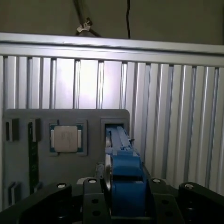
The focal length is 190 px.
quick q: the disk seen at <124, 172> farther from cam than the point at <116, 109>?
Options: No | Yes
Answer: No
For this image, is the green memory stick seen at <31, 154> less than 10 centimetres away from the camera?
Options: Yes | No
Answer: No
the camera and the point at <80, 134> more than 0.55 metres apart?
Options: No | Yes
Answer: No
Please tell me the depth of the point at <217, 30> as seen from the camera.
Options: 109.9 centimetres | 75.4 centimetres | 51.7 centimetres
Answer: 109.9 centimetres
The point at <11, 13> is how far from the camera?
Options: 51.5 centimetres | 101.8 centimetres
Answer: 101.8 centimetres
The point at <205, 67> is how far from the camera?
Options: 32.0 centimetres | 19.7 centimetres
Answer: 32.0 centimetres
